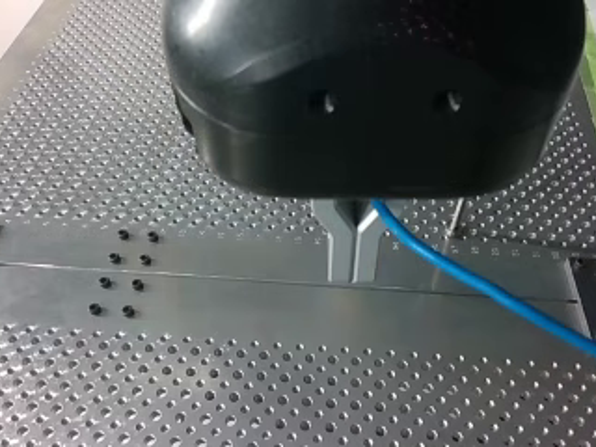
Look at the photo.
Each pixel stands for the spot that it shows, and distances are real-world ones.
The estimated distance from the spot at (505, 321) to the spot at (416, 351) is 0.091 m.
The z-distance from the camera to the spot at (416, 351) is 0.493 m.
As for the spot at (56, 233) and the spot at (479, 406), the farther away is the spot at (56, 233).
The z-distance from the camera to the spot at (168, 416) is 0.452 m.
